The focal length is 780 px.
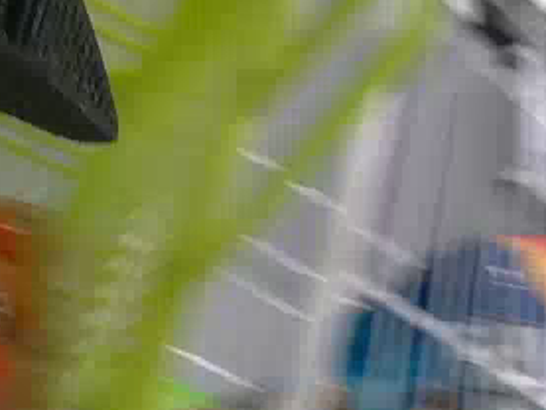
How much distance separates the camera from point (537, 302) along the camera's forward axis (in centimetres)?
38.5

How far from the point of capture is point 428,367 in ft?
1.264

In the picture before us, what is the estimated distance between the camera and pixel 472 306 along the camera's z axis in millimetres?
392

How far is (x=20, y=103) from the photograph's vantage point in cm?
14.0

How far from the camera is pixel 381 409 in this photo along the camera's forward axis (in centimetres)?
38.7

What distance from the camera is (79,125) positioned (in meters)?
0.148

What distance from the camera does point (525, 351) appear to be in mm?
367
